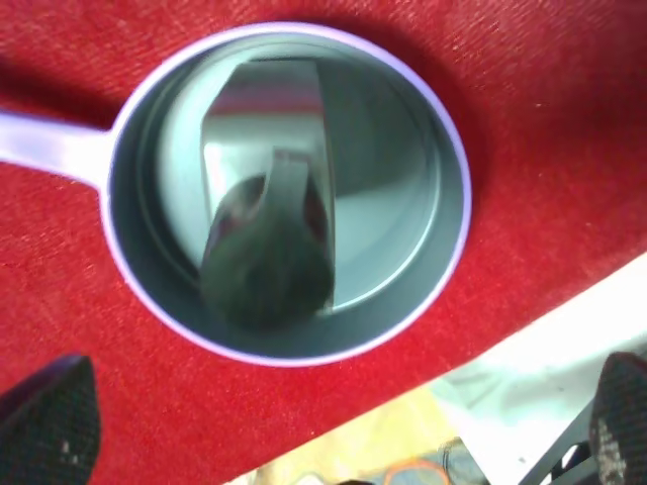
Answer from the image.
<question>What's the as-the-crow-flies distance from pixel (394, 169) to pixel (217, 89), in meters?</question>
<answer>0.084</answer>
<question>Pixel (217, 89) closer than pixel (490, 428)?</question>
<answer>yes</answer>
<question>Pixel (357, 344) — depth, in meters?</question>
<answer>0.278</answer>
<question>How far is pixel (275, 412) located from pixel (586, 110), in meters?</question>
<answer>0.215</answer>
